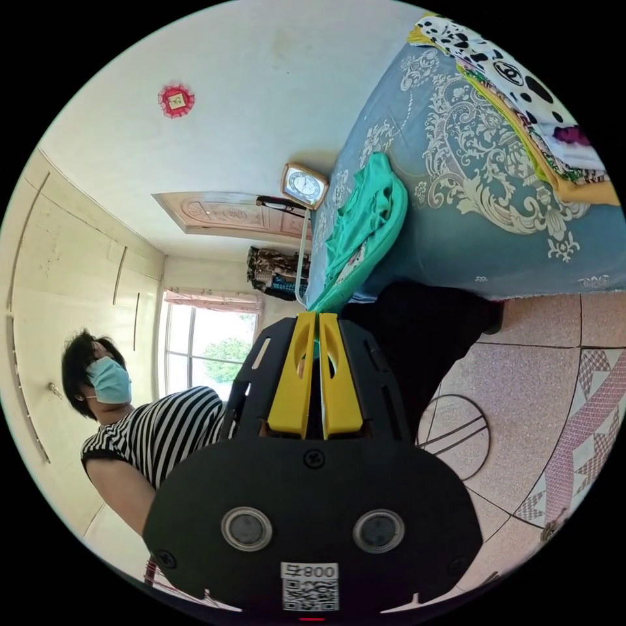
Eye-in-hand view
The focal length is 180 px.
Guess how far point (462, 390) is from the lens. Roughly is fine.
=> About 26 inches.
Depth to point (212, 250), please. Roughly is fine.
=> Close to 126 inches.
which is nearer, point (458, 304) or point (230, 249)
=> Point (458, 304) is in front.
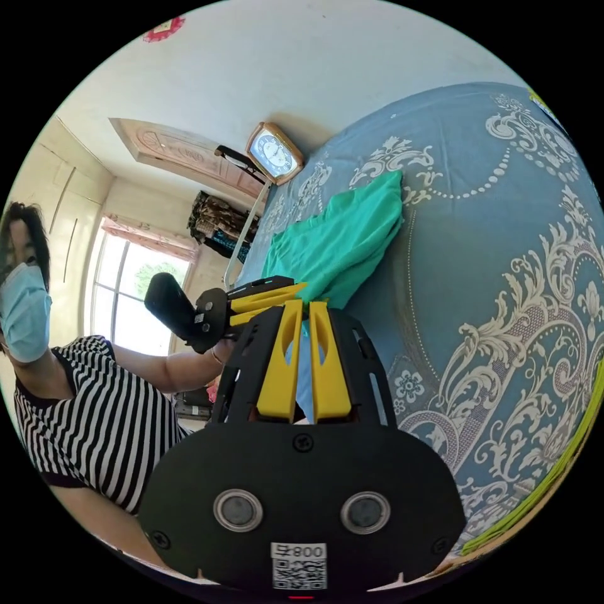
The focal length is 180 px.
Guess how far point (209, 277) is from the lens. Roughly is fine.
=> About 126 inches.
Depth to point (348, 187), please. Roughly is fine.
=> Close to 18 inches.
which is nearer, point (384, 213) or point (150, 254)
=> Point (384, 213) is in front.
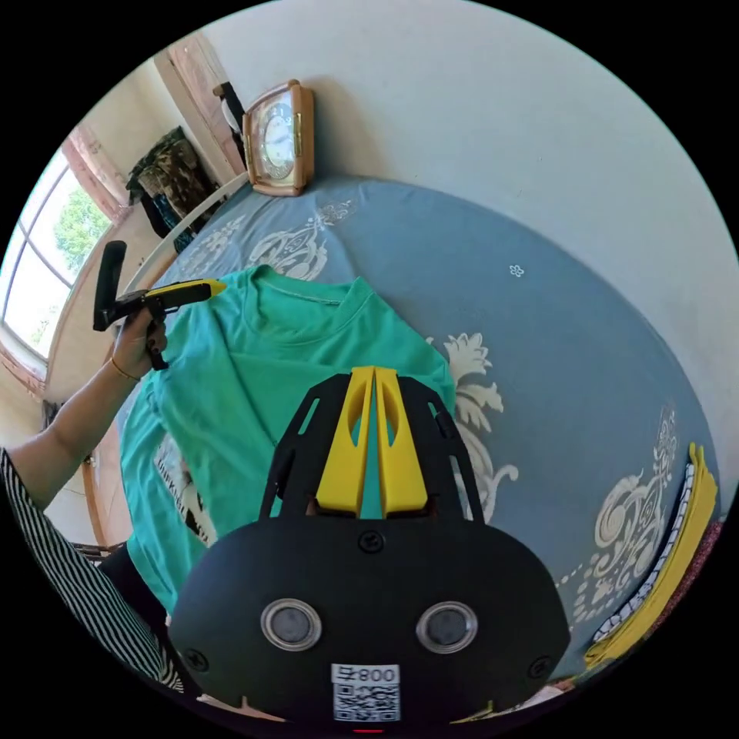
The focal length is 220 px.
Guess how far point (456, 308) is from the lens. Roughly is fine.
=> About 11 inches.
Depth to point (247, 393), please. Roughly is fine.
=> Close to 11 inches.
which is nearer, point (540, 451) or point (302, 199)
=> Point (540, 451) is in front.
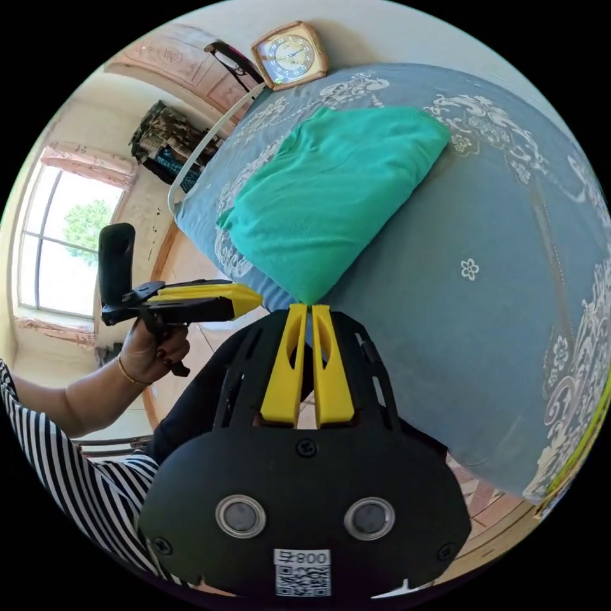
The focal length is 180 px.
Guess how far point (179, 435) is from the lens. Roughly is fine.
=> About 9 inches.
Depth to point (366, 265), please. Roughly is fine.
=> Close to 8 inches.
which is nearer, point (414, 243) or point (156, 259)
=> Point (414, 243) is in front.
